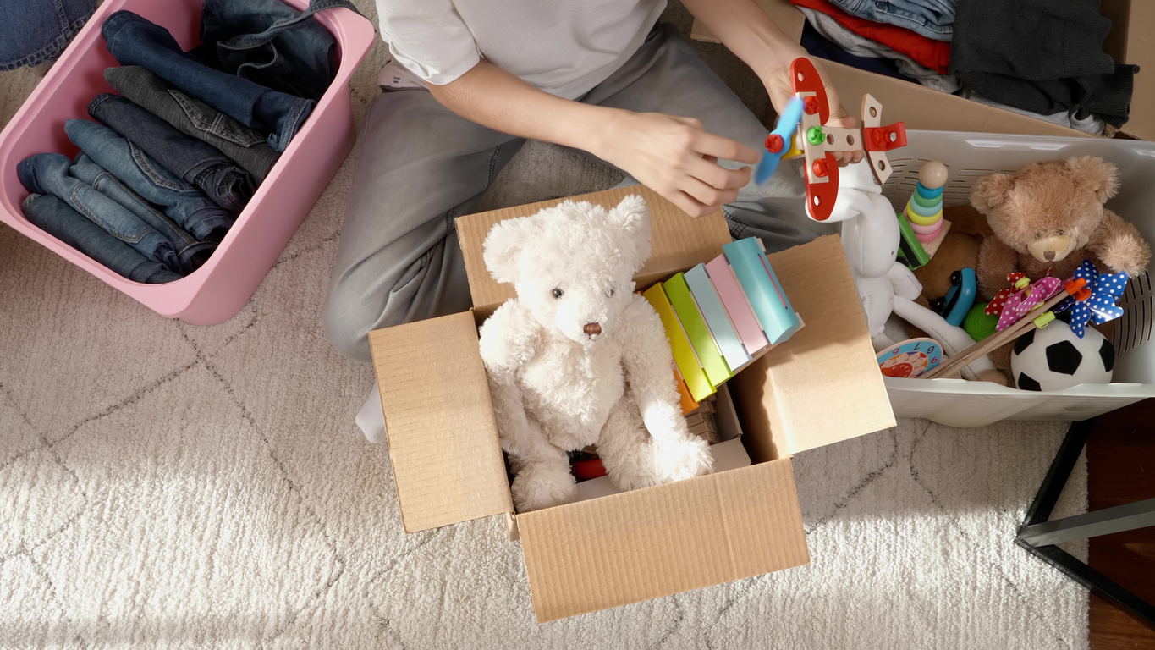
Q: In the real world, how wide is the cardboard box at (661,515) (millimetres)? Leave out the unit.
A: 504
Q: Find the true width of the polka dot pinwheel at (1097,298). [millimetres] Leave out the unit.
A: 75
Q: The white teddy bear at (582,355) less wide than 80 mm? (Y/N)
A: N
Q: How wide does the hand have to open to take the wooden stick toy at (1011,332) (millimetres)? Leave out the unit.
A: 17
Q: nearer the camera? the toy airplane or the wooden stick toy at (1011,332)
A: toy airplane
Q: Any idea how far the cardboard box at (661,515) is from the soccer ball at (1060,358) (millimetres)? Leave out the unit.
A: 610
